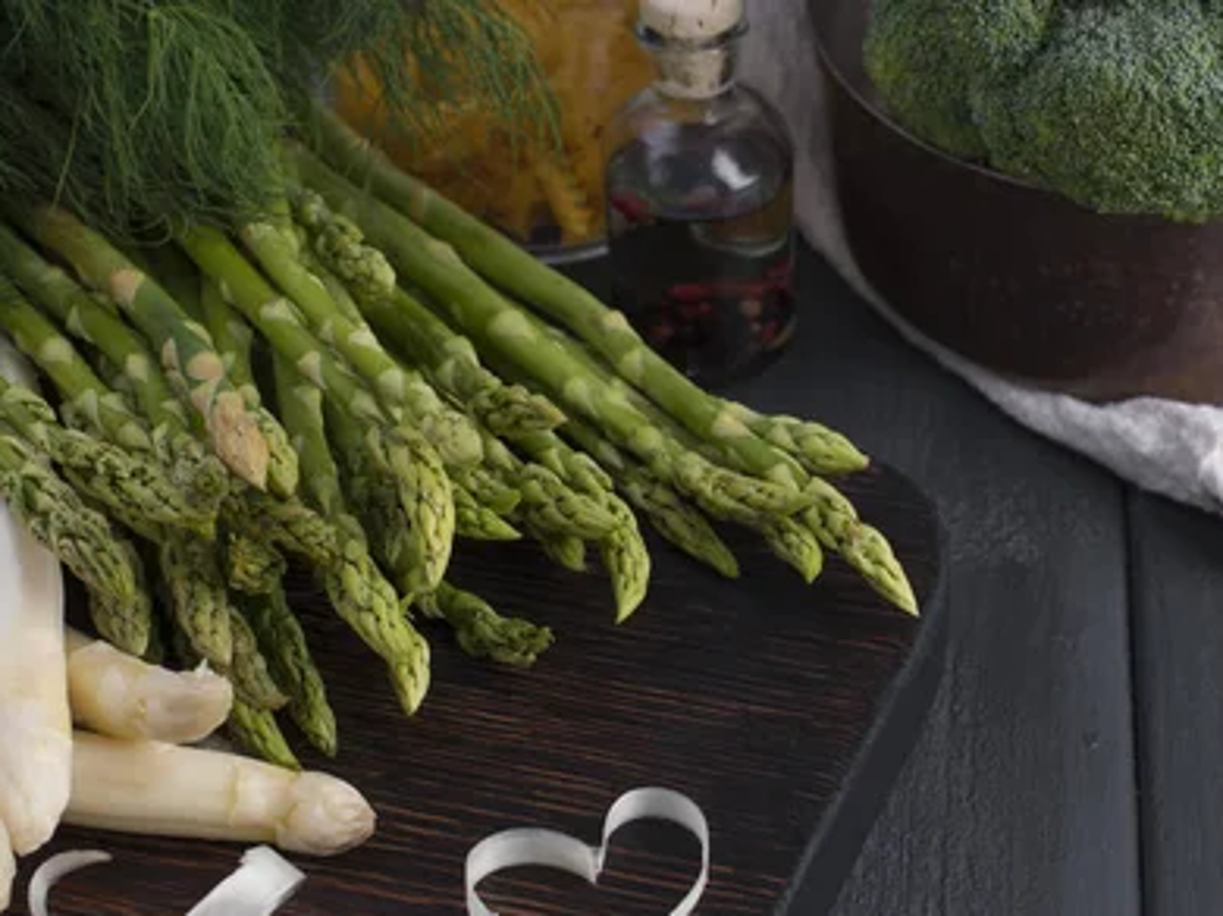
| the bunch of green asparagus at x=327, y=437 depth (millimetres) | 803 |
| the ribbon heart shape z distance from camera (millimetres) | 733 |
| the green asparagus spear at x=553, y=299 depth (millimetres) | 837 |
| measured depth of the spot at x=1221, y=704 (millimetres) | 811 |
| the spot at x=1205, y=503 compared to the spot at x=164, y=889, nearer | spot at x=164, y=889 |
